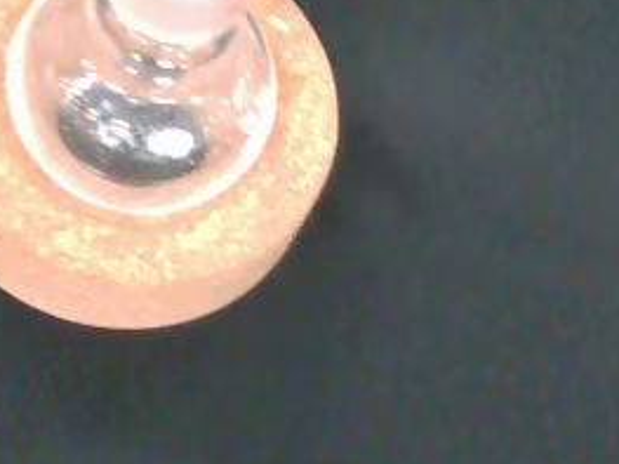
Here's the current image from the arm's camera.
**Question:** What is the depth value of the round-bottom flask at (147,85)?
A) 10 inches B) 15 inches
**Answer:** A)

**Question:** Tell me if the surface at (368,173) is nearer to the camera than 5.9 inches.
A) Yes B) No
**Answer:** B)

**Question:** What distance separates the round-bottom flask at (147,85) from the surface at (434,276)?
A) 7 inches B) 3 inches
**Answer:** B)

